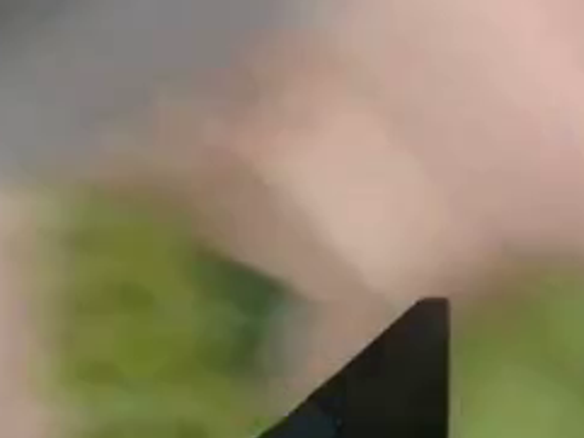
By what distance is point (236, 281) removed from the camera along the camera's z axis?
295mm

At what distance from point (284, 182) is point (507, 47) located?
0.092m

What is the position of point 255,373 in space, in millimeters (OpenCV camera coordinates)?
(-12, 59, 309)

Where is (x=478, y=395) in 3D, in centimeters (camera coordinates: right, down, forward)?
(7.3, 6.9, 30.0)

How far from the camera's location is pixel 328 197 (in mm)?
285

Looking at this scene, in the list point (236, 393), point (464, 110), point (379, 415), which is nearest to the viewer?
point (379, 415)

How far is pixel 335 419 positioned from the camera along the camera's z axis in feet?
0.225

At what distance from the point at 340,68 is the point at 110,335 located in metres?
0.127

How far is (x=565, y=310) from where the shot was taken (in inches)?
11.67

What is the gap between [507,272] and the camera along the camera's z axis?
295 millimetres

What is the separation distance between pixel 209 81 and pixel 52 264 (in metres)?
0.085

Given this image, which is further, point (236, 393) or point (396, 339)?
point (236, 393)

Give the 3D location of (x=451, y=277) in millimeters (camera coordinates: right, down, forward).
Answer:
(62, 22, 296)

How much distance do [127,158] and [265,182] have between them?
46 mm

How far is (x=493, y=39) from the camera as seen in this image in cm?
26.4

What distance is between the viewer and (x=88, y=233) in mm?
289

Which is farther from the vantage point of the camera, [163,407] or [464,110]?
[163,407]

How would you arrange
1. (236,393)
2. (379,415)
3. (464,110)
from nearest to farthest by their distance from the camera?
1. (379,415)
2. (464,110)
3. (236,393)

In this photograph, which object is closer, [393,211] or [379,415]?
[379,415]

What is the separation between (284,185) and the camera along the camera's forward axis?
283 mm

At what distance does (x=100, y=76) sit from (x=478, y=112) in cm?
12.7

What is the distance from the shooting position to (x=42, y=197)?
28.4 centimetres

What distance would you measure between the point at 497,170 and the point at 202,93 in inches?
4.23
